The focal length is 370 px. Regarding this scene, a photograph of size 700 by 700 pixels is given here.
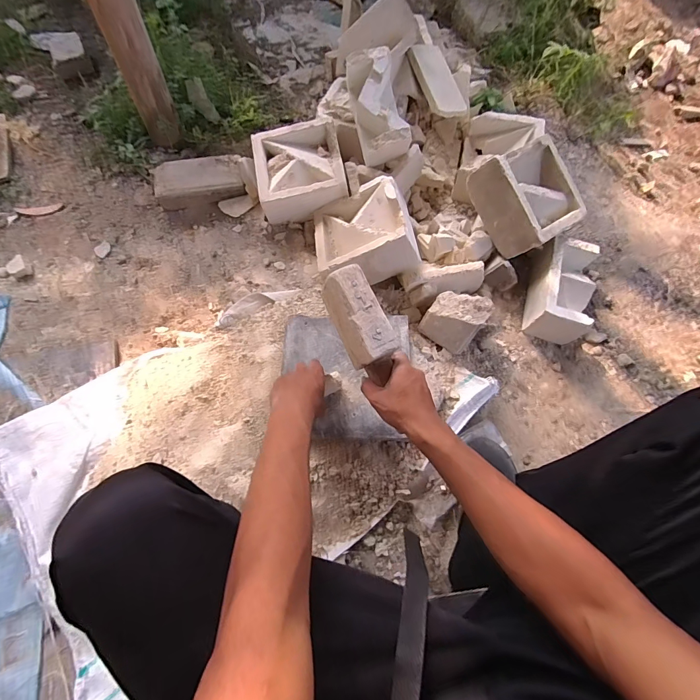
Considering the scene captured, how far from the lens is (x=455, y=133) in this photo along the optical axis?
3.313 feet

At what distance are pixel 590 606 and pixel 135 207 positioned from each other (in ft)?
3.711

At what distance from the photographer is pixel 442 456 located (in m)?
0.447

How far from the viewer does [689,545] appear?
351 mm

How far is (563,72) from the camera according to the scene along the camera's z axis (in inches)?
43.17

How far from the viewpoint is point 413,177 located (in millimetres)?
909

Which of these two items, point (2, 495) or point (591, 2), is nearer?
point (2, 495)

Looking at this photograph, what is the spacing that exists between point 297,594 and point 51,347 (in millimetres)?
787

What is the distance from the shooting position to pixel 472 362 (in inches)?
31.24

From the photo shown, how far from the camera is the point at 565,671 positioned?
1.109 ft

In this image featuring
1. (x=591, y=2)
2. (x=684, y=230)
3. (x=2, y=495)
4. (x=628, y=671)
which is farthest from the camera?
(x=591, y=2)

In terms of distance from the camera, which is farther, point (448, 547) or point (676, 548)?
point (448, 547)

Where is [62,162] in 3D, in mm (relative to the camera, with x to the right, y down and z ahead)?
(-779, -507, 1014)

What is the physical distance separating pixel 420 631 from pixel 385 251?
0.608m

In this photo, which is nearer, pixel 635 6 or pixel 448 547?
pixel 448 547

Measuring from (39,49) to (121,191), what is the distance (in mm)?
694

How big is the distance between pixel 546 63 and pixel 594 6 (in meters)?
0.672

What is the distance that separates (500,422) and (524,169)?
1.806 feet

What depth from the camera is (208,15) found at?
3.926 ft

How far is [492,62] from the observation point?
1.122 meters

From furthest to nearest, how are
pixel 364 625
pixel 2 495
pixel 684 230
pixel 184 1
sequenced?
pixel 184 1
pixel 684 230
pixel 2 495
pixel 364 625

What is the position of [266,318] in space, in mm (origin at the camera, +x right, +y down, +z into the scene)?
(-173, -65, 775)

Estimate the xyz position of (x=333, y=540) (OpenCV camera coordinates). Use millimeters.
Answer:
(-28, 331, 649)
